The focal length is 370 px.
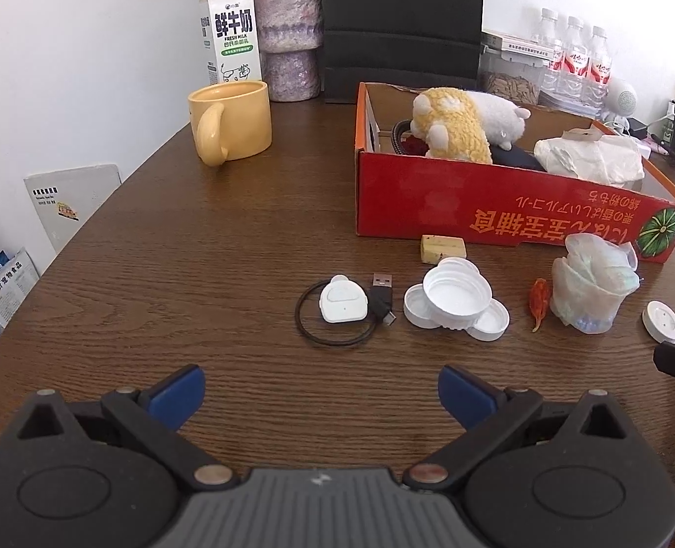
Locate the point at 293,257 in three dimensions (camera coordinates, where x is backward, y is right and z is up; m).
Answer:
(-0.264, -0.032, 0.012)

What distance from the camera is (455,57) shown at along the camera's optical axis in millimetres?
497

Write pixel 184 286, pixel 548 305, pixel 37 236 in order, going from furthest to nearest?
1. pixel 37 236
2. pixel 184 286
3. pixel 548 305

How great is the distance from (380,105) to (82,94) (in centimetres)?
76.0

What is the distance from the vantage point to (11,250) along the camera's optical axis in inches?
40.71

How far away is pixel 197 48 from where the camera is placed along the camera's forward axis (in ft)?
1.986

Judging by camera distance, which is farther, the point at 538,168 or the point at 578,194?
the point at 538,168

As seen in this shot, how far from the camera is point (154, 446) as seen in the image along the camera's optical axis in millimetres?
63

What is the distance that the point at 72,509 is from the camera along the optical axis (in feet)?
0.126

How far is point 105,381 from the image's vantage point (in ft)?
0.589

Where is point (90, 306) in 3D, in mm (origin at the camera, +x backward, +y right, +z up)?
(-225, -180, -23)

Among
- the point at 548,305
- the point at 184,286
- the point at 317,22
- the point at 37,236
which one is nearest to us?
the point at 548,305

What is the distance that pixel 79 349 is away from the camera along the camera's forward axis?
0.196m

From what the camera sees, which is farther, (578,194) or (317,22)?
(317,22)

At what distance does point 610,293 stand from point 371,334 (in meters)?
0.149

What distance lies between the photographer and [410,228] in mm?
270

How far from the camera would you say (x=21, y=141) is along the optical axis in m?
0.738

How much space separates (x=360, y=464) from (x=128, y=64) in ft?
2.848

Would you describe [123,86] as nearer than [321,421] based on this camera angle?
No

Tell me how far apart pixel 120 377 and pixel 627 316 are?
13.94 inches

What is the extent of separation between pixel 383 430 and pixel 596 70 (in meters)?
0.759

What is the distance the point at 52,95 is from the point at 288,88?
26.70 inches

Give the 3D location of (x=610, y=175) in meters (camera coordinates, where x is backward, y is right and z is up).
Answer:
(-0.255, 0.248, 0.089)
